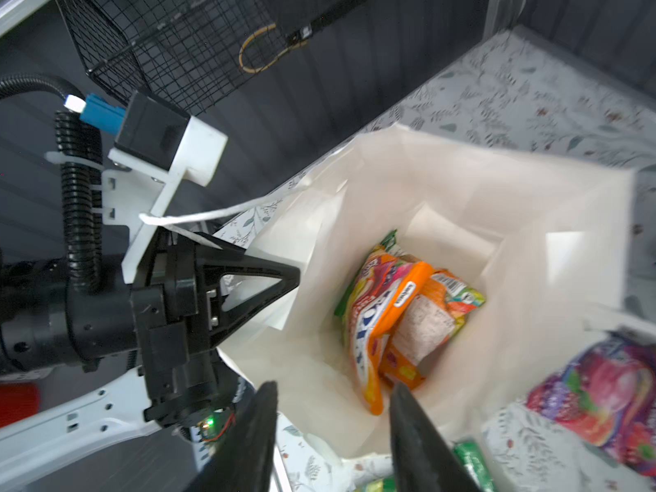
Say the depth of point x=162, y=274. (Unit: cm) Close to 14.5 centimeters.
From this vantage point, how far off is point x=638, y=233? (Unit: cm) Somewhere near 35.2 centimeters.
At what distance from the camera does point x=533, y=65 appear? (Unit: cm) 47.6 centimeters.
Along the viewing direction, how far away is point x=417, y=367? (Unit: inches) About 11.2 inches.
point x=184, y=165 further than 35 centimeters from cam No.
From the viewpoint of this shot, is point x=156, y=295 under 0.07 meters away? No.
